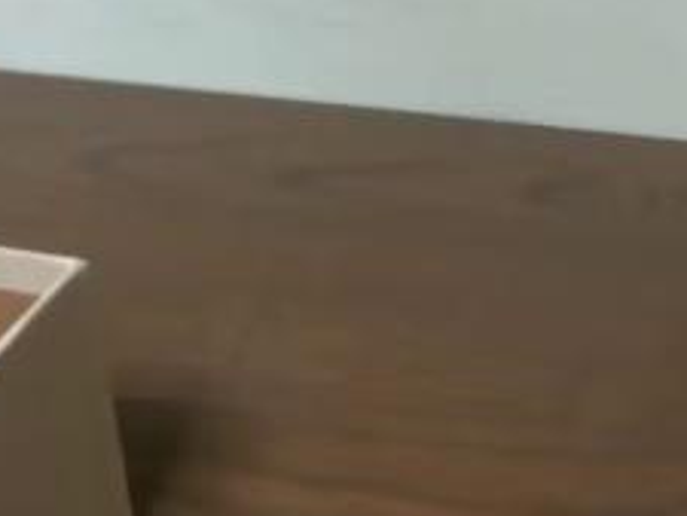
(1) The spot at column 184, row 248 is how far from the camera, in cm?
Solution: 48.0 centimeters
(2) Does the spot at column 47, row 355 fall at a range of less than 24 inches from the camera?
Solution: Yes
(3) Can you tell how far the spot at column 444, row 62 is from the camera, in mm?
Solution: 600 millimeters
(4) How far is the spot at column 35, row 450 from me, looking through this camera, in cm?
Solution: 26.6 centimeters
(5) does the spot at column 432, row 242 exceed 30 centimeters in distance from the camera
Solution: Yes
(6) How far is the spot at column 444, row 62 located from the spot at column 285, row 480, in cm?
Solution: 32.8 centimeters
